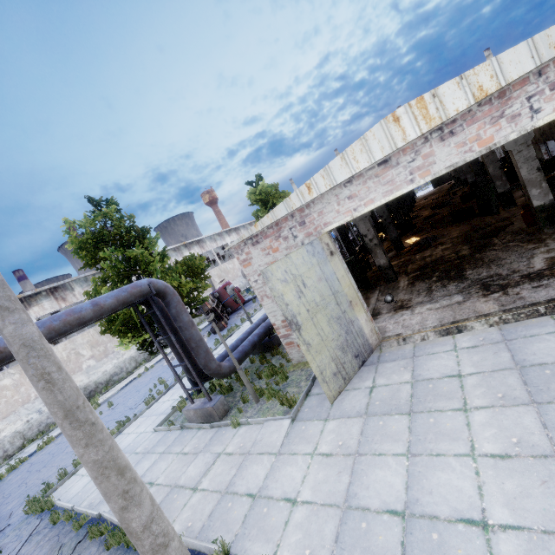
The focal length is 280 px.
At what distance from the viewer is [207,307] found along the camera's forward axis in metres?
23.1

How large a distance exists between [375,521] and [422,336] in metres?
5.10

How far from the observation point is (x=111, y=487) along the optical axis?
4.02 m

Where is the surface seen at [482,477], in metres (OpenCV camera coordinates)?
(2.97, 2.89, 4.02)

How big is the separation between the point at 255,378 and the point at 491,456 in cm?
816

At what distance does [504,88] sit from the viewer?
5660 millimetres

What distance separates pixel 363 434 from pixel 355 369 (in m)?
2.12

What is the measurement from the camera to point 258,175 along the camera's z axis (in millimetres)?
22578

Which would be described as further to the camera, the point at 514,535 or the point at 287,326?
the point at 287,326

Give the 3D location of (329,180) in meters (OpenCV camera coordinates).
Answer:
(1.40, -2.63, 7.55)

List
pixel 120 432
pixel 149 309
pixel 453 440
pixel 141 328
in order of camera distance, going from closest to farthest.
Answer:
pixel 453 440 < pixel 149 309 < pixel 141 328 < pixel 120 432

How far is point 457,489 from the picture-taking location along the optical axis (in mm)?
4027

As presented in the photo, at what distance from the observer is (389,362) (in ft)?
25.2

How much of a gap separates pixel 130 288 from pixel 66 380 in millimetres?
4881

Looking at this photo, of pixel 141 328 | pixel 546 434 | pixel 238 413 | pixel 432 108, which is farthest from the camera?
pixel 141 328

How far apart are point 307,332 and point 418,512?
386 cm

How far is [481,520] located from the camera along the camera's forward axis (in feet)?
11.7

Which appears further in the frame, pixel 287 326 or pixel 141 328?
pixel 141 328

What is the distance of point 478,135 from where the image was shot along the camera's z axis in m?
6.08

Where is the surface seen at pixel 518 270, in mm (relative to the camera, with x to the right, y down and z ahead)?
(7561, -232, 8719)

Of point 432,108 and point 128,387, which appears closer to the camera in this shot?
point 432,108

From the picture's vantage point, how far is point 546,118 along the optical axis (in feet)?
18.1

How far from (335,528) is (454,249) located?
13060 mm
